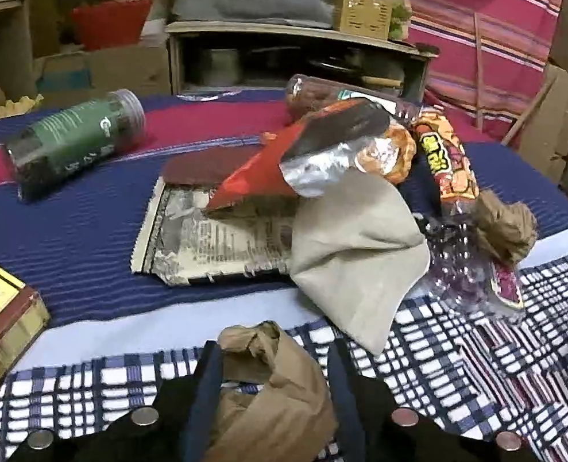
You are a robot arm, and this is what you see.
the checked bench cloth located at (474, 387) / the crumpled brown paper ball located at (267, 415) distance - 11.4 cm.
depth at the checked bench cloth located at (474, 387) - 14.6 cm.
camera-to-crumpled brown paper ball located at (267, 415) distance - 9.8 cm.
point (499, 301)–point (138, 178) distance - 27.4 cm.
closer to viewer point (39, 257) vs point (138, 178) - Point (39, 257).
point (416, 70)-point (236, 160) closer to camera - Point (236, 160).
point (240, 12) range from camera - 90.4 cm.
